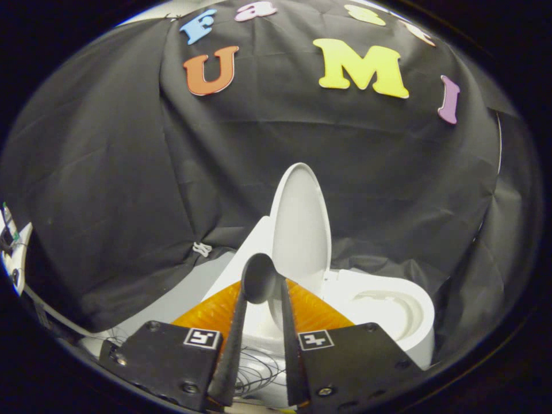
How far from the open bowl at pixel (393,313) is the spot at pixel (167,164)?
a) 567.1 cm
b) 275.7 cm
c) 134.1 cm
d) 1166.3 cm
c) 134.1 cm
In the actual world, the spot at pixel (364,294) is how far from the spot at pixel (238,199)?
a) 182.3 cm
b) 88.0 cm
b) 88.0 cm
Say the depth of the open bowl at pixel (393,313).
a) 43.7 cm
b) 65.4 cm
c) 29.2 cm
a) 43.7 cm
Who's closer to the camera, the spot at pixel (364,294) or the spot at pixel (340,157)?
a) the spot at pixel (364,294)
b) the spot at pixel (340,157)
a) the spot at pixel (364,294)
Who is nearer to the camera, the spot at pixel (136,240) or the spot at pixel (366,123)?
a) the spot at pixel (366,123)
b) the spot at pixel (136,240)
a) the spot at pixel (366,123)
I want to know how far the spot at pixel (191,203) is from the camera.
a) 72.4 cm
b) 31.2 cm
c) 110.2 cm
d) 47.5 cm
c) 110.2 cm
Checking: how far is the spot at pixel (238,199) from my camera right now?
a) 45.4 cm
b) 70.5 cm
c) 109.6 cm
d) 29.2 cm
c) 109.6 cm
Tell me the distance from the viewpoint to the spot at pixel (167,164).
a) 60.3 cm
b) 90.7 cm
b) 90.7 cm
